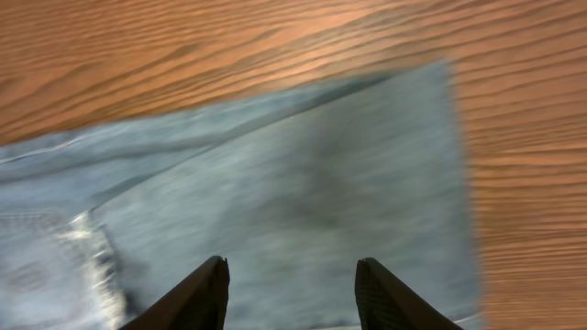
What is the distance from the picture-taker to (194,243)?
0.957 ft

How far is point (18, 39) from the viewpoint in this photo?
0.270m

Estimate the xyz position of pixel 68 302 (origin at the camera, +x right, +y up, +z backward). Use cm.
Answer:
(-25.0, -15.6, -33.1)

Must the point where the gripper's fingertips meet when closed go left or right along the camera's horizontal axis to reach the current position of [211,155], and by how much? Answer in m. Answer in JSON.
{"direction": "left", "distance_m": 0.072}

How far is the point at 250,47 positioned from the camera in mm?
244

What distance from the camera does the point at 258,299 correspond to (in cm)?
29.6

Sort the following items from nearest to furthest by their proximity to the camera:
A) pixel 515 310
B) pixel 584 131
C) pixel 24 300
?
pixel 584 131, pixel 515 310, pixel 24 300

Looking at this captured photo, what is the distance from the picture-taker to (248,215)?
277mm

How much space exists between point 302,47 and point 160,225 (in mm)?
215

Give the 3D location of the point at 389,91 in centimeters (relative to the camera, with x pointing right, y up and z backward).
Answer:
(7.8, 5.8, -23.7)

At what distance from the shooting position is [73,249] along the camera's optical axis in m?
0.314

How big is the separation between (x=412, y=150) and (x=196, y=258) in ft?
0.742

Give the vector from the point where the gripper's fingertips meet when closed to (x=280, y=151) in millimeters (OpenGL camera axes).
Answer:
(-9, 45, -165)

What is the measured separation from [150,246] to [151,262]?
19 millimetres

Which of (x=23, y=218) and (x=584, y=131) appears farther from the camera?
(x=23, y=218)

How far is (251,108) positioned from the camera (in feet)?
0.836

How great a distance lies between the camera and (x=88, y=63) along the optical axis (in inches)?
10.48

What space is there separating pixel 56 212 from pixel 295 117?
0.884 ft

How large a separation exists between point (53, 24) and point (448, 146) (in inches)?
14.03

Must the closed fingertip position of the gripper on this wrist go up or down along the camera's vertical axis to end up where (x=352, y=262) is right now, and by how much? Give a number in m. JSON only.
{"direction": "down", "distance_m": 0.056}

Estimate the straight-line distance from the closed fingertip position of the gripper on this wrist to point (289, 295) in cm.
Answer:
21.7

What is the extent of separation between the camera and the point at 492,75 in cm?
22.4

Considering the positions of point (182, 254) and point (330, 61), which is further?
point (182, 254)

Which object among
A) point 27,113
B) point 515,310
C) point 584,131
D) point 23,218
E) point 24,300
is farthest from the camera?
point 24,300

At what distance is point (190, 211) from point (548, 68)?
0.316 m

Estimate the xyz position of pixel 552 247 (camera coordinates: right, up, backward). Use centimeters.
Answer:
(21.8, -6.9, -24.5)
